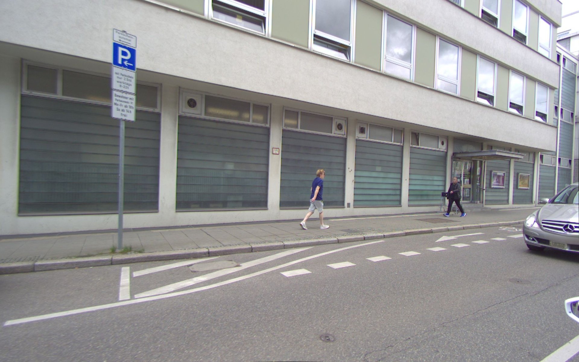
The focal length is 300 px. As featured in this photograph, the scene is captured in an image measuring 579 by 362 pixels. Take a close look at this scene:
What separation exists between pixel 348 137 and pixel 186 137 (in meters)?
6.19

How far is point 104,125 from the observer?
24.8 feet

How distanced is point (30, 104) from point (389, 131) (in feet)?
39.7

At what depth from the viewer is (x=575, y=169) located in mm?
23935

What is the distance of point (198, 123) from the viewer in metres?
8.78

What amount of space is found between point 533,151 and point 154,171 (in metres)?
24.1

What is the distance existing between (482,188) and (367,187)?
364 inches

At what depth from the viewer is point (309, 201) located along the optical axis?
28.2 ft

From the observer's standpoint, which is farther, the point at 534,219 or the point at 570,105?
the point at 570,105

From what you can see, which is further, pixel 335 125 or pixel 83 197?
pixel 335 125

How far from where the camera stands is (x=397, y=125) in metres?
13.4

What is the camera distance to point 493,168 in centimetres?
1785

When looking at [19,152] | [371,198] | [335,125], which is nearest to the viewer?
[19,152]

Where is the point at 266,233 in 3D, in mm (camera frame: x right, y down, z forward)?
(-628, 1215, 7494)

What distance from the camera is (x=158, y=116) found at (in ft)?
26.8

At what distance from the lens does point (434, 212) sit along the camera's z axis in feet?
44.1

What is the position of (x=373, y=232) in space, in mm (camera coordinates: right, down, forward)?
(2257, 1308, 8175)

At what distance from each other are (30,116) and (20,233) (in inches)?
101

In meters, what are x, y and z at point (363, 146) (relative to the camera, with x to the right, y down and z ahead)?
(2.97, -1.46, 12.27)

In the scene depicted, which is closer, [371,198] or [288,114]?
[288,114]

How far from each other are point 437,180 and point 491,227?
16.7 ft

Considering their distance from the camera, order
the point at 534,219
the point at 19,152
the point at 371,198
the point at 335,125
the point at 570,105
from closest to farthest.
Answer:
the point at 19,152 < the point at 534,219 < the point at 335,125 < the point at 371,198 < the point at 570,105

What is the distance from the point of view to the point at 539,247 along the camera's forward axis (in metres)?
7.25
